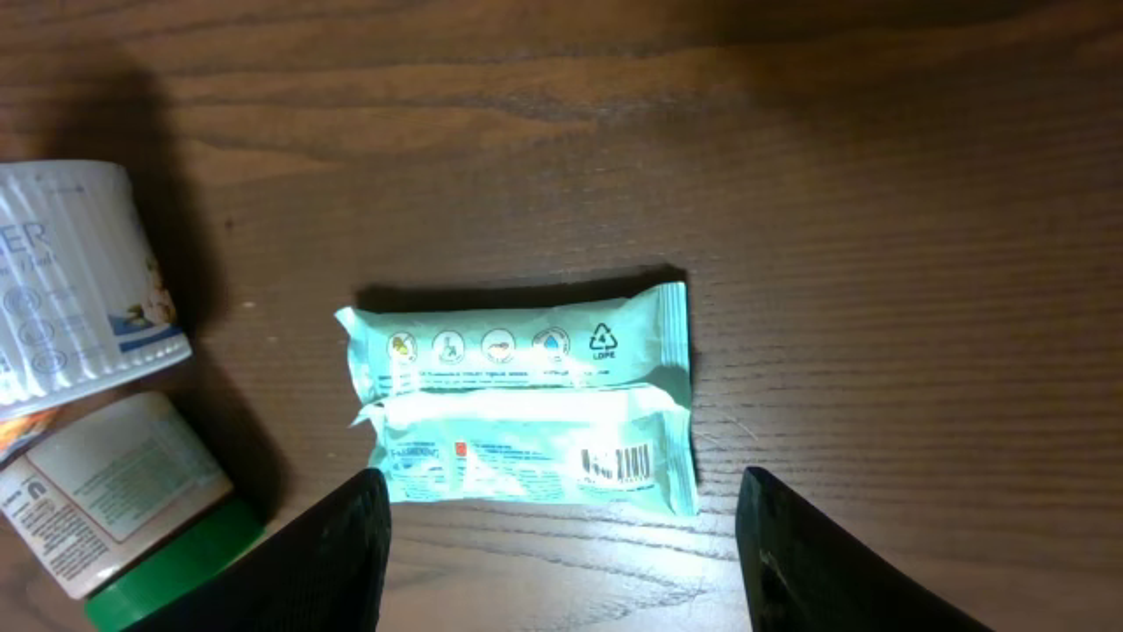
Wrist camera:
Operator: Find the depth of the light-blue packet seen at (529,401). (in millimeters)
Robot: Approximately 203mm.
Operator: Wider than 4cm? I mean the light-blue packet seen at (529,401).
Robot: yes
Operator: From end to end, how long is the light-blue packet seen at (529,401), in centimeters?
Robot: Around 12.6cm long.
